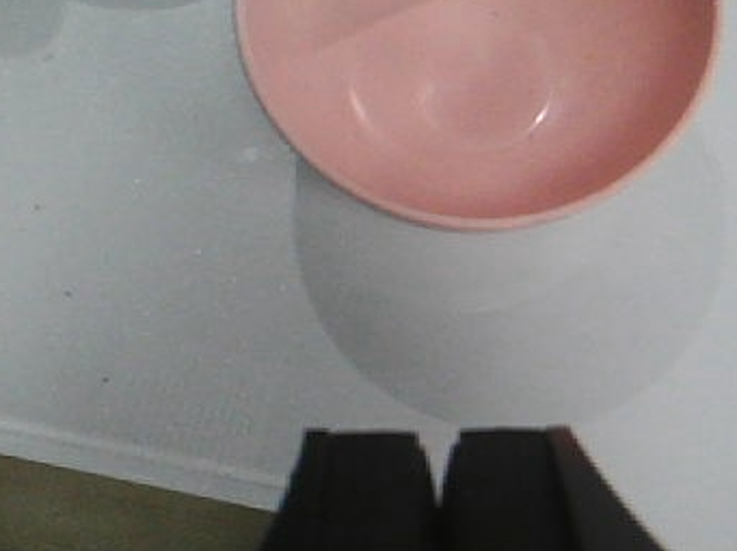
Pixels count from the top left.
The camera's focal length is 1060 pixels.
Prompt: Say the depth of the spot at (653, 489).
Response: Roughly 31.5 cm.

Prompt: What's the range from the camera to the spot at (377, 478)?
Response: Somewhere near 10.0 cm.

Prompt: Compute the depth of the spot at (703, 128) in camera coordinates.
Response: 34.0 cm, roughly.

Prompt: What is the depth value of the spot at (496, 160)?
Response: 33.4 cm, roughly.

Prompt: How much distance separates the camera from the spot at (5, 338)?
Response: The spot at (5, 338) sits about 33.1 cm away.

